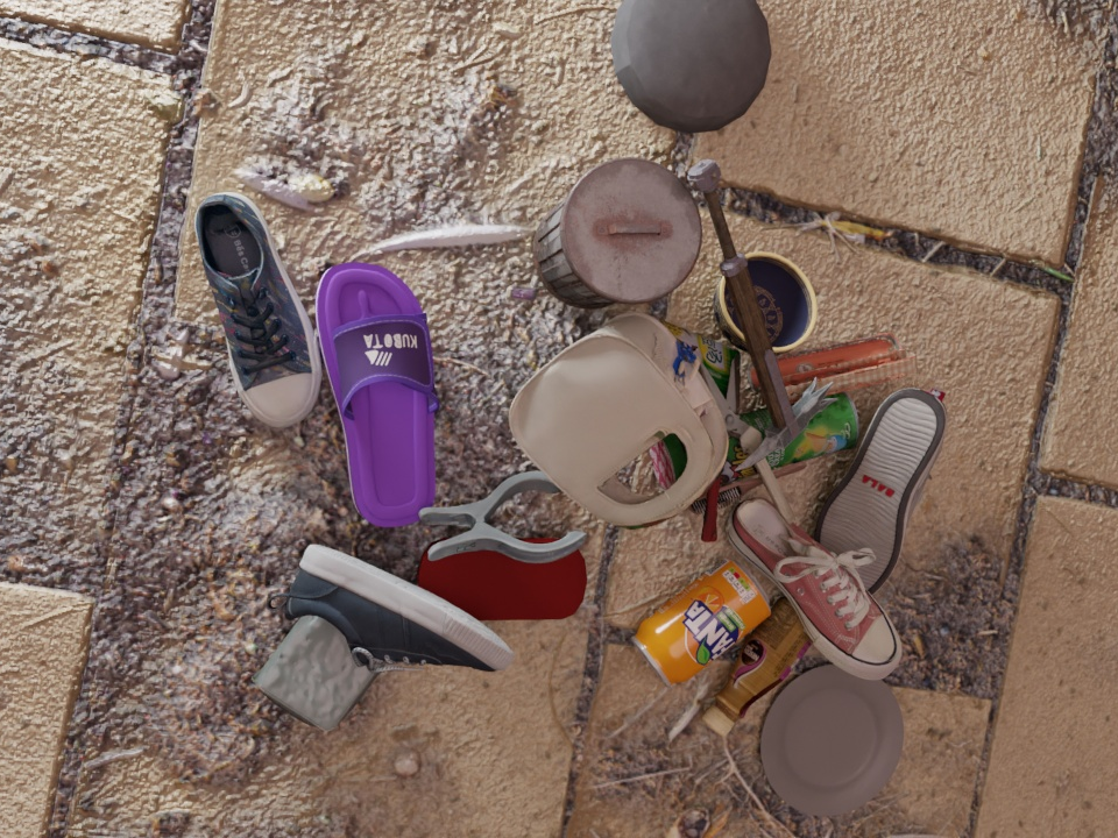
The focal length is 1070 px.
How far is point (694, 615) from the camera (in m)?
1.112
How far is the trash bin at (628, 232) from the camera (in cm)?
103.8
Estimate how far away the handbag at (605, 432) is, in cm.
107.6
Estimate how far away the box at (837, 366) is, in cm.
118.3
